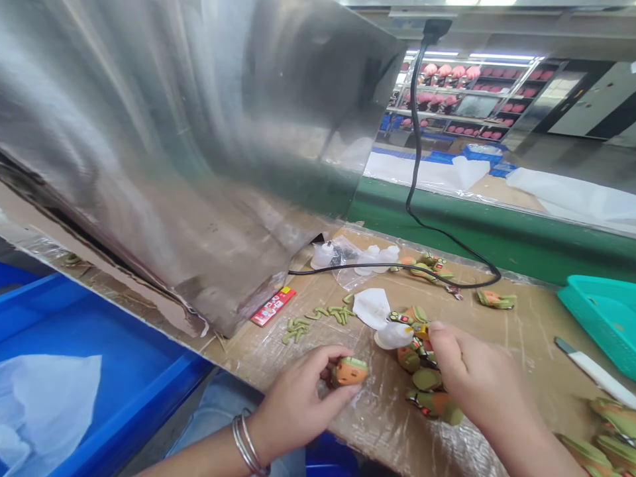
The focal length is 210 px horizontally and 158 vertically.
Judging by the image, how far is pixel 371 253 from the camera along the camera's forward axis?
0.375 meters

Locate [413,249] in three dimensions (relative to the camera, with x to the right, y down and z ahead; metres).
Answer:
(0.221, 0.034, 0.490)

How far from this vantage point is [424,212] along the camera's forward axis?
64.1cm

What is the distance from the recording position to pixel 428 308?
37.5 centimetres

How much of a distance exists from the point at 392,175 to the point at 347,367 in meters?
0.865

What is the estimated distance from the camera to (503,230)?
1.992 ft

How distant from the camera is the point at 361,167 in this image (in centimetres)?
40.8

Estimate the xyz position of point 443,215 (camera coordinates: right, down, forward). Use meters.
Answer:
(0.384, -0.094, 0.642)

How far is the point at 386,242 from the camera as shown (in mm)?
501

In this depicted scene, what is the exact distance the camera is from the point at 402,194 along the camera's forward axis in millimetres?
741

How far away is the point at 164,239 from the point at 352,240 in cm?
36.3

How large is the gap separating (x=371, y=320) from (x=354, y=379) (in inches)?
4.67

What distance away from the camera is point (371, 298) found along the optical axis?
0.368 meters

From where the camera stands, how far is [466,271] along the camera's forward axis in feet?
1.486

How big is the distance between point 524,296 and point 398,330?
0.349m

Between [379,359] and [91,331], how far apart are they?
26.19 inches

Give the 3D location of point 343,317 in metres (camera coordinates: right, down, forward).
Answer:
(0.042, 0.169, 0.340)
